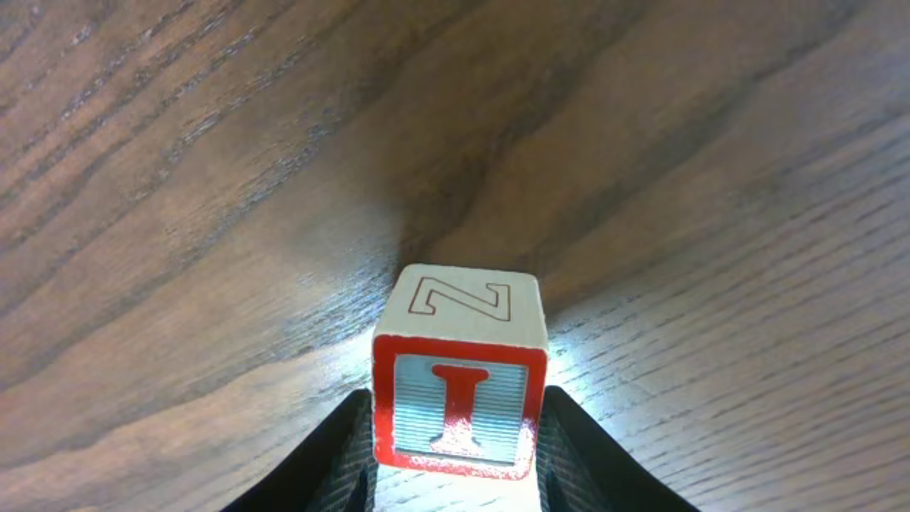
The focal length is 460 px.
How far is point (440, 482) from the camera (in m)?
0.127
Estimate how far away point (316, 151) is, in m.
0.097
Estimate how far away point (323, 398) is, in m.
0.120
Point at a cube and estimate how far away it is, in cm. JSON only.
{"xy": [459, 339], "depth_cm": 7.5}
